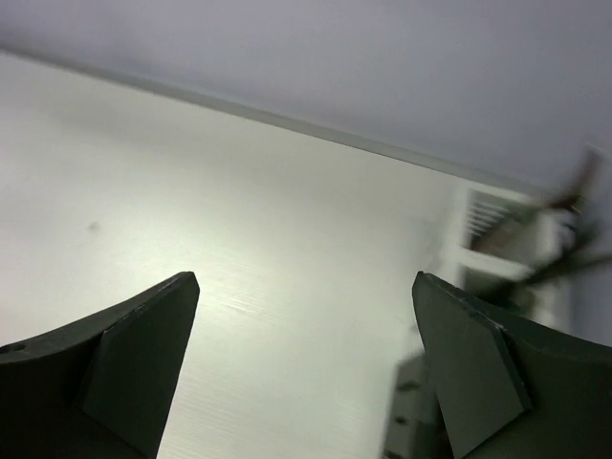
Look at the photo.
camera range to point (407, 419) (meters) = 0.38
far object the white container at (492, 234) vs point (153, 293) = white container at (492, 234)
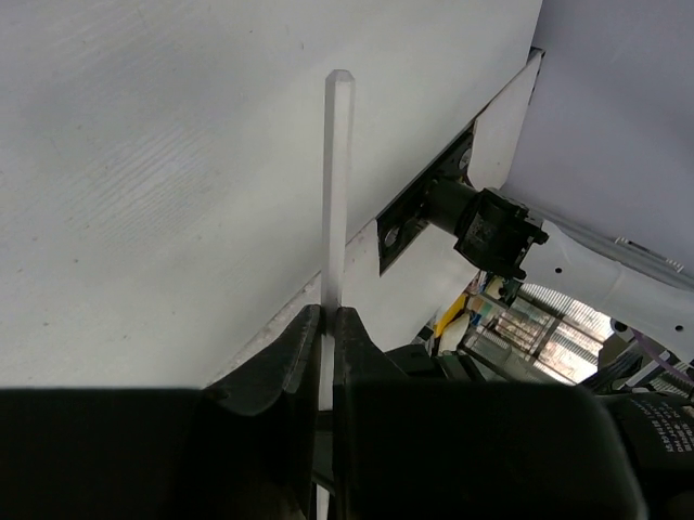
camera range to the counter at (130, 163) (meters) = 0.22
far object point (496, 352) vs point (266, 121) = point (496, 352)
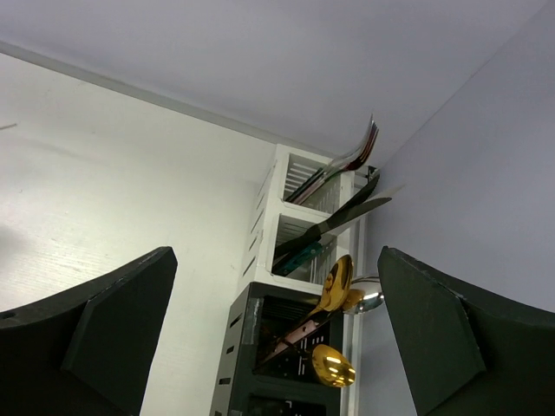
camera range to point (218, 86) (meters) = 0.57
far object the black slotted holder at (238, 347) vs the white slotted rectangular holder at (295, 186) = white slotted rectangular holder
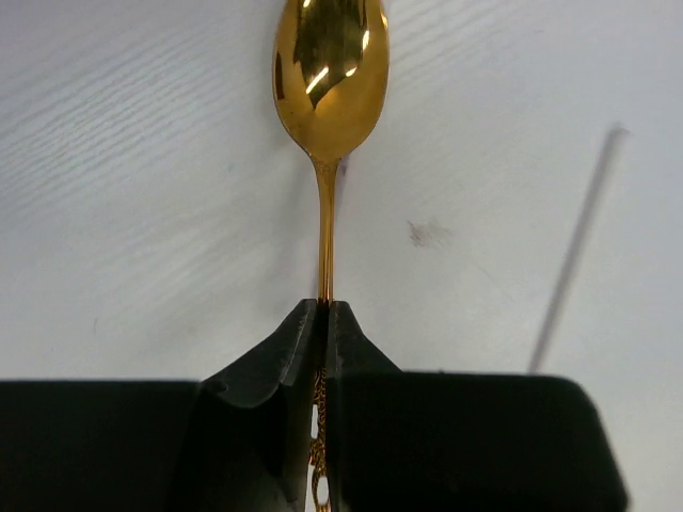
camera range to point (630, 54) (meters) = 0.18
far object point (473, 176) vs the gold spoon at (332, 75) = point (473, 176)
